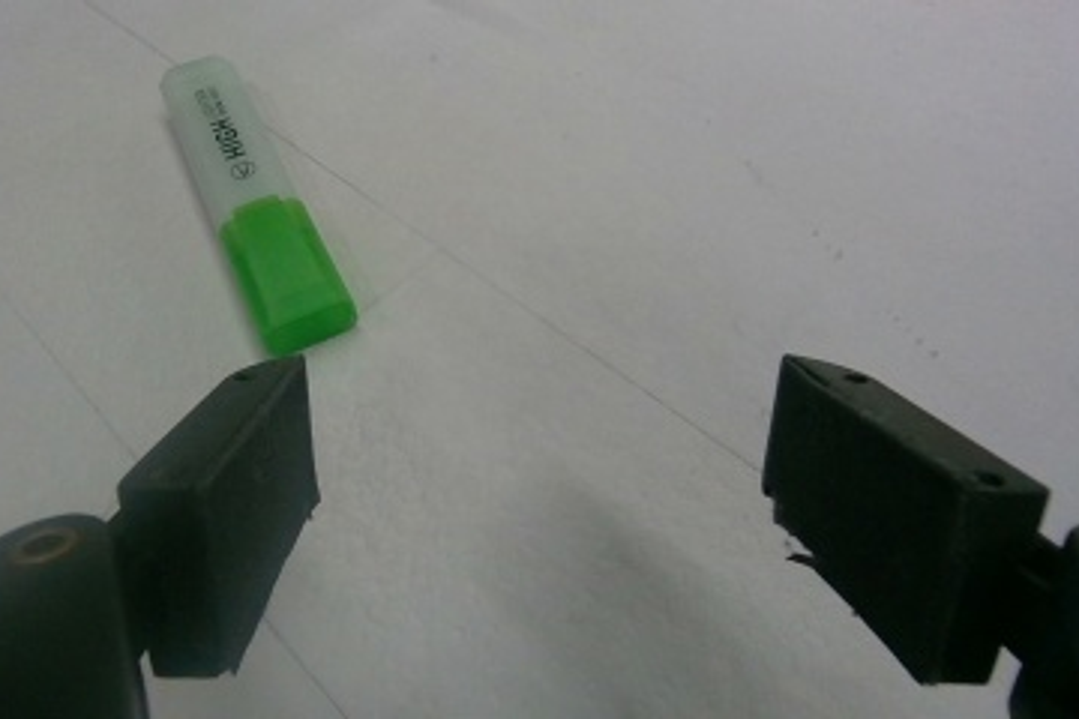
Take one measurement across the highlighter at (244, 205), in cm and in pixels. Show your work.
Actual size ~ 2.2 cm
Edges: (214, 221), (289, 184)
Apparent size = sqrt((289 - 214)**2 + (221 - 184)**2) = 84 px
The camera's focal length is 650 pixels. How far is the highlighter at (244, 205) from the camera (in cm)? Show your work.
Depth = focal length * actual size / apparent size = 650 * 2.2 / 84 = 17.0 cm
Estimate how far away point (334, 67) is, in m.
0.232
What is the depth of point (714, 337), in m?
0.166
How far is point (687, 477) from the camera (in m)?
0.146
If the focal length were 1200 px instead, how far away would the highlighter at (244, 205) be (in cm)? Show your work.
Depth = focal length * actual size / apparent size = 1200 * 2.2 / 84 = 31.4 cm
